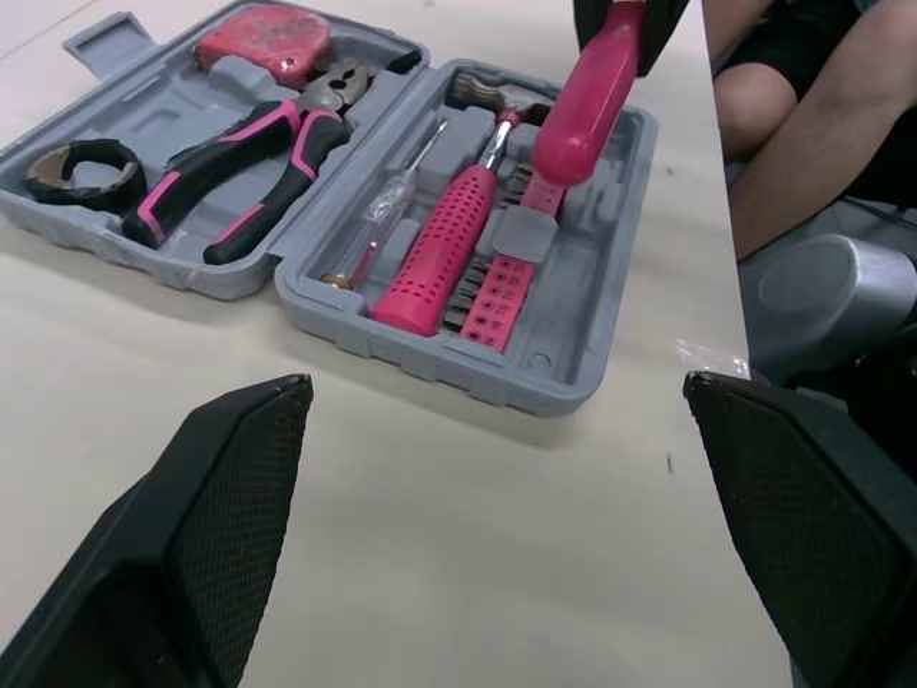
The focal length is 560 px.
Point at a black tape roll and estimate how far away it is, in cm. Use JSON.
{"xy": [79, 171], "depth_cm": 21.7}
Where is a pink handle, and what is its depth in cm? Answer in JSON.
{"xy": [437, 242], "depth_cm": 21.0}
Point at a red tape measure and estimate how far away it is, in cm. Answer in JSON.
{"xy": [265, 36], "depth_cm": 28.8}
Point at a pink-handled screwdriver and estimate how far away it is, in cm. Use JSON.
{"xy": [588, 93], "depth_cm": 16.5}
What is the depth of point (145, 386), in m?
0.172
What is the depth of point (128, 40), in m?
0.260
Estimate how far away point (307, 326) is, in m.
0.189
